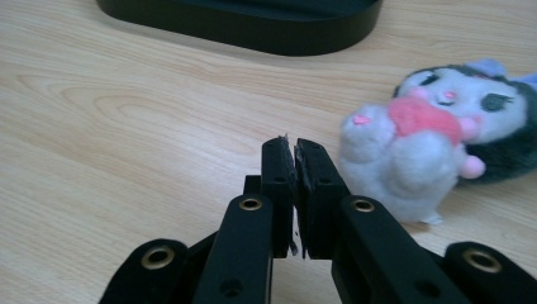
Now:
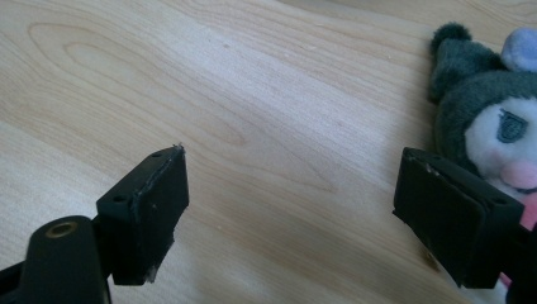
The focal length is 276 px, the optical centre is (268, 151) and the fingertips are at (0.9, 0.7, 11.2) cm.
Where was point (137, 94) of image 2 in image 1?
[170, 130]
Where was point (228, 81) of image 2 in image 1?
[239, 115]
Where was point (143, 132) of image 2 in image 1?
[174, 154]
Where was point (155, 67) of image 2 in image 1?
[183, 113]
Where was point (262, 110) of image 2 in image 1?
[267, 130]
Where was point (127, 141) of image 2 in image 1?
[161, 161]
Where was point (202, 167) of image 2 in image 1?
[223, 173]
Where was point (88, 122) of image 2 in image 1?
[131, 151]
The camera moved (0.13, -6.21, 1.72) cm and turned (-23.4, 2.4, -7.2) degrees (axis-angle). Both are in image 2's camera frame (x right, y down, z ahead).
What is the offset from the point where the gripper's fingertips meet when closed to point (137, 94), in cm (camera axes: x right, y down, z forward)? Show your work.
In image 1: (170, 130)
Lens distortion: small
Without the rotation = (170, 130) rotated by (23.4, -2.4, 7.2) degrees = (154, -11)
Shift in y = -11 − 94 = -105 px
Pixels from centre = -11 − 151 = -162 px
Depth = (focal length × move down − pixels from centre × move ahead) / shift = (276 × (-6.21) − (-162) × 1.72) / (-105) = (-1713.96 − (-278.64)) / (-105) = -1435.32 / (-105) = 13.7 cm
Right of the camera = (x − centre x) × depth / focal length = (137 − 268) × 13.7 / 276 = -6.5 cm
Down from the camera = (y − centre y) × depth / focal length = (94 − 151) × 13.7 / 276 = -2.8 cm
Offset = (right, down, depth) − fingertips = (-6.5, -2.8, 13.7) − (0.9, 0.7, 11.2) = (-7.4, -3.5, 2.5) cm
Between the fingers? no
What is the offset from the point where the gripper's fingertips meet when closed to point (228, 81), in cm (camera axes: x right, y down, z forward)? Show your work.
In image 1: (239, 115)
Lens distortion: small
Without the rotation = (239, 115) rotated by (23.4, -2.4, 7.2) degrees = (235, -19)
Shift in y = -19 − 81 = -100 px
Pixels from centre = -19 − 151 = -170 px
Depth = (focal length × move down − pixels from centre × move ahead) / shift = (276 × (-6.21) − (-170) × 1.72) / (-100) = (-1713.96 − (-292.4)) / (-100) = -1421.56 / (-100) = 14.2 cm
Right of the camera = (x − centre x) × depth / focal length = (228 − 268) × 14.2 / 276 = -2.1 cm
Down from the camera = (y − centre y) × depth / focal length = (81 − 151) × 14.2 / 276 = -3.6 cm
Offset = (right, down, depth) − fingertips = (-2.1, -3.6, 14.2) − (0.9, 0.7, 11.2) = (-3.0, -4.3, 3.0) cm
Between the fingers? no
